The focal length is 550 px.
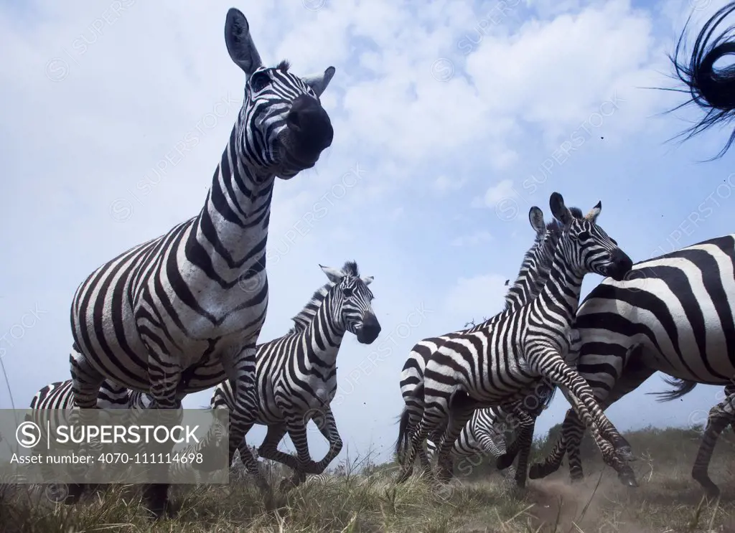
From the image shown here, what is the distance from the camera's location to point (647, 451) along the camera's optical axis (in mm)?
7359

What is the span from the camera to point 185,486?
4.40 m

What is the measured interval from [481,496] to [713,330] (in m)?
2.51

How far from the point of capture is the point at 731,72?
14.9ft

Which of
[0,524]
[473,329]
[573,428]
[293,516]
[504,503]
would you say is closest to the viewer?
[0,524]

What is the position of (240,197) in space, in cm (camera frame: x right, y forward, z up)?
(-95, 411, 52)

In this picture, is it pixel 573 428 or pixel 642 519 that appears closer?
pixel 642 519

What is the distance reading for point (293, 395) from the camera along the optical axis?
25.6 feet

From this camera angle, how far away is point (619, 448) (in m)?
3.97

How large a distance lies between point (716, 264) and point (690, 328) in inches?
27.8

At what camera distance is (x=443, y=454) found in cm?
661

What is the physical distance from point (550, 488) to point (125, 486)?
4014mm

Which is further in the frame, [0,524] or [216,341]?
[216,341]

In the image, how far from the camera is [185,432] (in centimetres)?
472

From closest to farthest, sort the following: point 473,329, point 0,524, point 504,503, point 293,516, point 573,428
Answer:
1. point 0,524
2. point 293,516
3. point 504,503
4. point 573,428
5. point 473,329

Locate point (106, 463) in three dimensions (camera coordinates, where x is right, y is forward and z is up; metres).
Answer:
(-2.30, 4.82, -1.74)

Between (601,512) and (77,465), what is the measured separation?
15.1ft

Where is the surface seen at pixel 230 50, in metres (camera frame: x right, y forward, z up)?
(-1.08, 4.33, 1.71)

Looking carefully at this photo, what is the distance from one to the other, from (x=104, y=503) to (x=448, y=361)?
4.03 meters

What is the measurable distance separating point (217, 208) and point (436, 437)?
15.8ft

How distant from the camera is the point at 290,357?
27.1 feet

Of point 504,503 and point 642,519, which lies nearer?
point 642,519

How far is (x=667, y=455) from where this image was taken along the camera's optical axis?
26.8 feet
